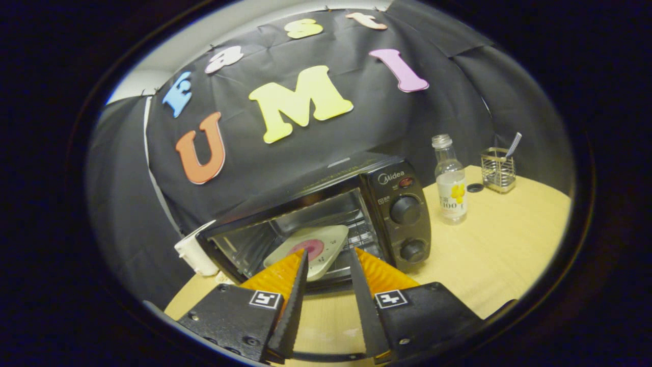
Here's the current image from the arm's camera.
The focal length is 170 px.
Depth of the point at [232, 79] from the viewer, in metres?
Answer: 0.501 metres
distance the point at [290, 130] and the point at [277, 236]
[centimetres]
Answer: 40.6 centimetres
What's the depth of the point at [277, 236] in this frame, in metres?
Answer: 0.409 metres
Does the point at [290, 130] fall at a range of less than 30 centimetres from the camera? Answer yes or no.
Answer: no
